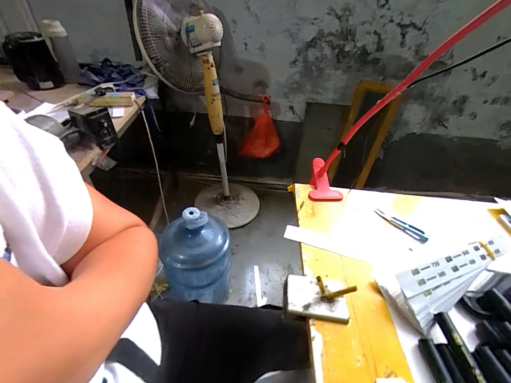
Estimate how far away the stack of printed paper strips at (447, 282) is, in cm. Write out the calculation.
Endpoints: (502, 235), (414, 329)
Physical size: about 19.7 cm
Apparent size = sqrt((502 - 414)^2 + (329 - 235)^2) = 129 px
Focal length: about 240 px
Depth = focal length * physical size / apparent size = 240 * 19.7 / 129 = 36.7 cm
